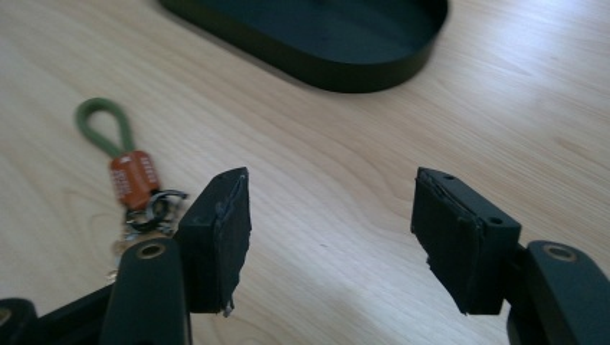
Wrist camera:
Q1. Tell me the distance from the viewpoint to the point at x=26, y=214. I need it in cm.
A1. Somewhere near 19 cm.

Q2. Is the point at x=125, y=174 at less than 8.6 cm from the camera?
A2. no

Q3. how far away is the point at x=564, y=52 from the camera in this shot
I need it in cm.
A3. 26 cm or so.

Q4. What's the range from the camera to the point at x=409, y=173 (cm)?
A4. Estimated at 21 cm.

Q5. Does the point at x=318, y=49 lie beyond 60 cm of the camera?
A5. no

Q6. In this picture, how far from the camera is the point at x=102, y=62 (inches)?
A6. 10 in from the camera.

